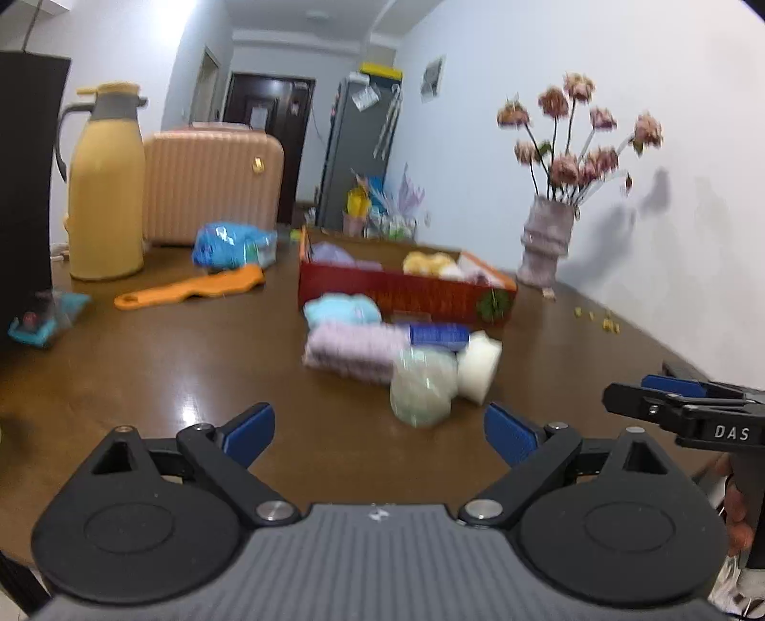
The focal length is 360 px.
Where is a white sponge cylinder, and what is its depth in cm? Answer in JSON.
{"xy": [481, 366], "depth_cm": 31.4}
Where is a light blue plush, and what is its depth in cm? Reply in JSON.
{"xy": [342, 311], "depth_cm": 39.9}
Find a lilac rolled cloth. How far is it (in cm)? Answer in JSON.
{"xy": [354, 351], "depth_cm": 32.7}
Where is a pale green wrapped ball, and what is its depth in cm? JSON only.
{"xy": [423, 387], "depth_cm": 27.9}
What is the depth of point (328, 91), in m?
4.036
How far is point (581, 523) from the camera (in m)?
0.048
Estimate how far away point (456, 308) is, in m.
0.508
